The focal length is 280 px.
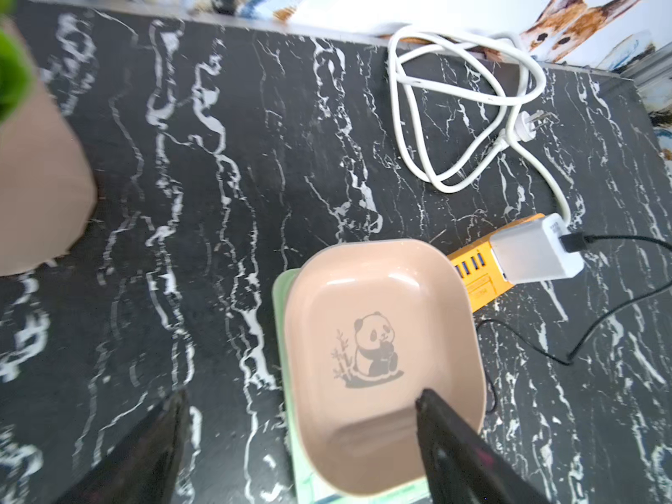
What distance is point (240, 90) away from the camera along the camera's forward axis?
26.0 cm

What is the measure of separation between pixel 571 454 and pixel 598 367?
102 millimetres

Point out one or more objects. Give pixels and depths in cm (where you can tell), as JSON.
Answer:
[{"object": "thin black cable", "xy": [624, 305]}, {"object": "pink-beige panda tray", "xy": [381, 349], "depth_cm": 23.0}]

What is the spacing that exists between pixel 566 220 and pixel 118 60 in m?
0.51

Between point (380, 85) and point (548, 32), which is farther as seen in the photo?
point (548, 32)

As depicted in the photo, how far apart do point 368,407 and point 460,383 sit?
0.232 feet

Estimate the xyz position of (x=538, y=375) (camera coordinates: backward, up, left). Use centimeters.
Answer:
(-33.4, -12.4, -21.5)

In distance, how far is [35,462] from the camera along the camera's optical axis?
0.16 meters

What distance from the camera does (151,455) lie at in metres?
0.06

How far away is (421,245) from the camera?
220 millimetres

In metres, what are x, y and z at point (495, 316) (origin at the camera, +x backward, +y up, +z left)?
(-0.328, -0.065, -0.170)

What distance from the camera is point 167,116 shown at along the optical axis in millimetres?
229

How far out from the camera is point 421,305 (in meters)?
0.24

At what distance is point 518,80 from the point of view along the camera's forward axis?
43.0 centimetres

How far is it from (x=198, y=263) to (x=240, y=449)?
0.14 metres

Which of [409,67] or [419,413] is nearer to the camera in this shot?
[419,413]

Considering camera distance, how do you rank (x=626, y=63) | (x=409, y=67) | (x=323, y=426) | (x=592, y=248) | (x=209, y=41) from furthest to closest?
(x=626, y=63), (x=592, y=248), (x=409, y=67), (x=209, y=41), (x=323, y=426)

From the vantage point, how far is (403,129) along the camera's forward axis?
329 millimetres
